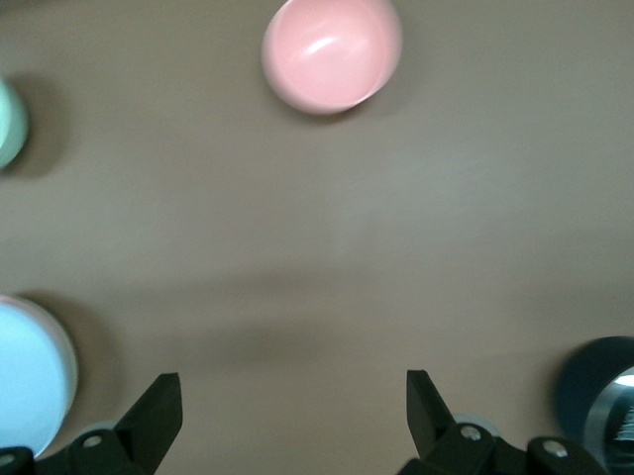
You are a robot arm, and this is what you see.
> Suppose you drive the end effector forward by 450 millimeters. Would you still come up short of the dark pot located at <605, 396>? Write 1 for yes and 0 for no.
0
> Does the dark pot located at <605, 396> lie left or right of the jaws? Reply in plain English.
The dark pot located at <605, 396> lies to the gripper's right.
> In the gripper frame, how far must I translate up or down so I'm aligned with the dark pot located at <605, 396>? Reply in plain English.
The TCP, moving up or down in gripper coordinates to center on the dark pot located at <605, 396>, needs to go 116 millimeters down.
